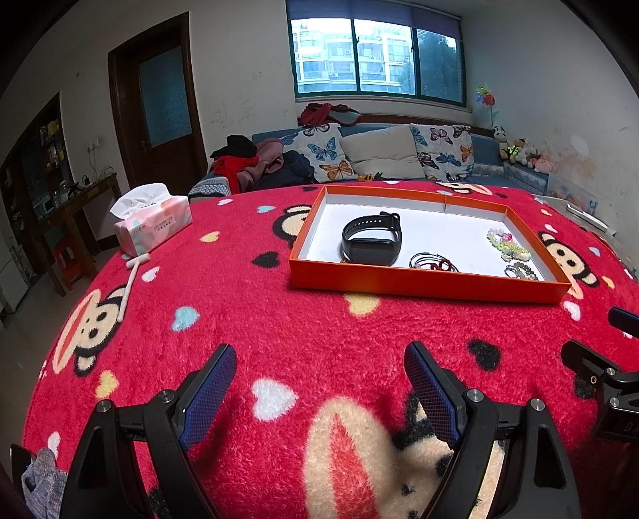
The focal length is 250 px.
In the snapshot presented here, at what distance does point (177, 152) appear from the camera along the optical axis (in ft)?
5.929

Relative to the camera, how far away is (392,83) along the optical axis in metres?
2.030

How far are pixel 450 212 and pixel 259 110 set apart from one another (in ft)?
6.163

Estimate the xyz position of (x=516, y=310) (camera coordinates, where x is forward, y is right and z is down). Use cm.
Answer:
(18.1, 19.1, 3.1)

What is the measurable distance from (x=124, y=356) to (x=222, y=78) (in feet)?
6.897

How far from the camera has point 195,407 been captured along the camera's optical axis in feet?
0.214

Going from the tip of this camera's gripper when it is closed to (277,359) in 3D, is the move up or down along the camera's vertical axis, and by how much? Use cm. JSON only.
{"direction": "down", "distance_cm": 2.4}

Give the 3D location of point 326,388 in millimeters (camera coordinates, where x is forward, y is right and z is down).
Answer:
(147, 4, 71)

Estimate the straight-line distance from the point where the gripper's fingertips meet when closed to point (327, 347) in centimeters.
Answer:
4.6

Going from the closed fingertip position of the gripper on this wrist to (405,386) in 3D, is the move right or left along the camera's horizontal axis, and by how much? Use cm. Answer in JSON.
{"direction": "right", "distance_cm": 5.6}

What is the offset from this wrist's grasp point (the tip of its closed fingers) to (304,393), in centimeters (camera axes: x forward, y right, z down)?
(1.4, -1.0, 3.9)

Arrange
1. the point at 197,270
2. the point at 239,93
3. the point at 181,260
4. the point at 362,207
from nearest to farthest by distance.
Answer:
the point at 197,270 → the point at 181,260 → the point at 362,207 → the point at 239,93

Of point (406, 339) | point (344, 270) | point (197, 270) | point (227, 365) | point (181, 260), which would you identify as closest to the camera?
point (227, 365)

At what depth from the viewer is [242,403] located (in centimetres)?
14.0

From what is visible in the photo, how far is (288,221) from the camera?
342 mm

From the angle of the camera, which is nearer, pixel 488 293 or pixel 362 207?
pixel 488 293

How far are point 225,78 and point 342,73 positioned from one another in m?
1.305

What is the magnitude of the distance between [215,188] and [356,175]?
0.950 metres

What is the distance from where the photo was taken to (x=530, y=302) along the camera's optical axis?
0.607ft

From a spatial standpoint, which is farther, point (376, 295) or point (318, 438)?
point (376, 295)

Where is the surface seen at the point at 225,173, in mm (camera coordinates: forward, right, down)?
(1226, -538, -592)

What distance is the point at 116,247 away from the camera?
2.001m

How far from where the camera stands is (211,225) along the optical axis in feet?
1.183

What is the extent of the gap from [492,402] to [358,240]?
190mm

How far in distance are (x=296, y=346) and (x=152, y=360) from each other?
0.127 metres

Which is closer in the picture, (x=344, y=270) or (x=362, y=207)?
(x=344, y=270)

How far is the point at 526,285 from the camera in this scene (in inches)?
6.70
